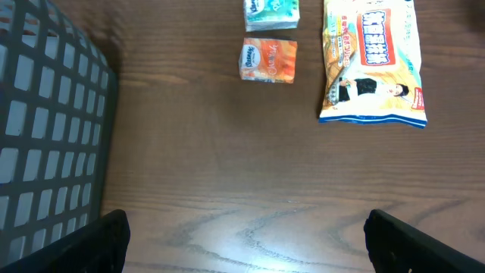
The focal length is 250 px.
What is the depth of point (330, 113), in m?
0.315
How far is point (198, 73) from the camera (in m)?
0.355
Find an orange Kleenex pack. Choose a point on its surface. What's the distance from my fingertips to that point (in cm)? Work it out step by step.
Where the fingertips would meet: at (242, 224), depth ≈ 9.5 cm
Orange Kleenex pack: at (268, 54), depth ≈ 32.6 cm
Forward = object depth - fingertip depth = 32.6 - 9.5 = 23.1 cm
Right of the fingertips ≈ 3.3 cm
Down from the fingertips ≈ -14.3 cm
Straight-line distance = √(forward² + right² + down²) = √(23.1² + 3.3² + (-14.3)²) = 27.4 cm
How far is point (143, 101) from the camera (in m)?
0.354
